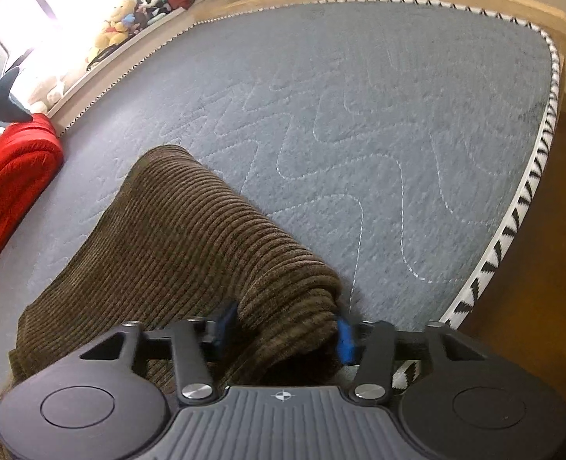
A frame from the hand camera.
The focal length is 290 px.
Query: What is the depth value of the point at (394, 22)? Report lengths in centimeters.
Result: 43.2 centimeters.
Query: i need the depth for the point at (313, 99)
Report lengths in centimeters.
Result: 34.7 centimeters.
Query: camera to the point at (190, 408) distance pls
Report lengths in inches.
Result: 2.0 inches.
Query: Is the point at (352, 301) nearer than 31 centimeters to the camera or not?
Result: Yes.
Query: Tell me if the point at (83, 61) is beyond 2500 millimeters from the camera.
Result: No.
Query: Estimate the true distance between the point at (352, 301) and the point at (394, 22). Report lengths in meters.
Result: 0.538 meters.
